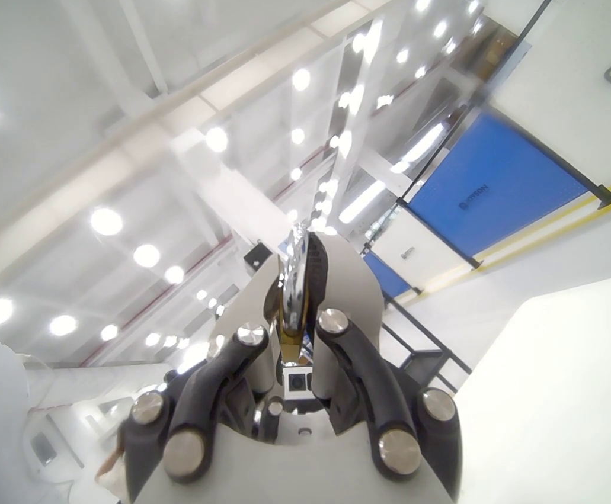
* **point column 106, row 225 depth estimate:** 3.695 m
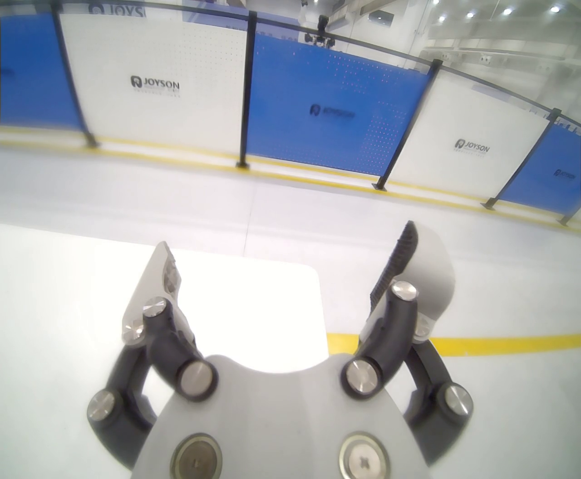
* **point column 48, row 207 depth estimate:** 1.348 m
